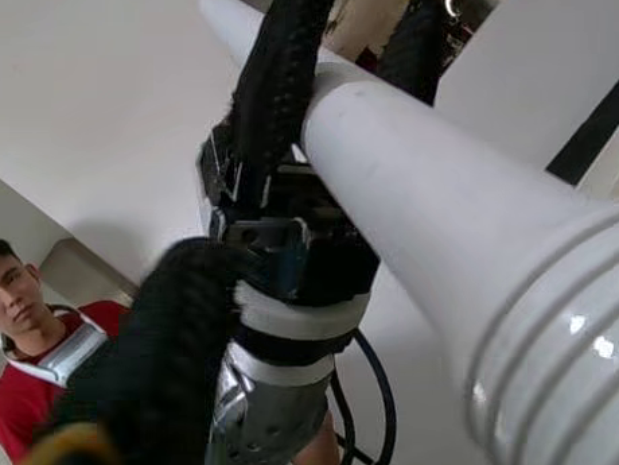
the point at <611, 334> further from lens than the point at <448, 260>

Nope.

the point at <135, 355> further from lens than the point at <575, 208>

Nope.

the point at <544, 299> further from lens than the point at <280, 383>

Nope.

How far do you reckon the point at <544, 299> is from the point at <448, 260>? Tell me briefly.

0.024 metres or so.

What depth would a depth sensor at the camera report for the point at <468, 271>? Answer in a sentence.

It's roughly 0.101 metres from the lens.

